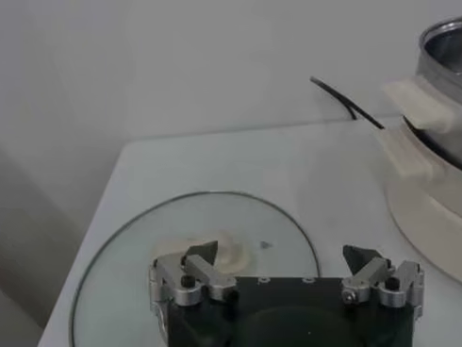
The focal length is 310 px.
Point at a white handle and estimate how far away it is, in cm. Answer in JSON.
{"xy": [431, 111], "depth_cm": 26.9}
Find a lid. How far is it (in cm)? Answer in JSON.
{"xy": [113, 320], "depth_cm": 33.0}
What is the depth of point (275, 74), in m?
0.548
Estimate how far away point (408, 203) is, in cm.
37.7
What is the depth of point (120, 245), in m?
0.402
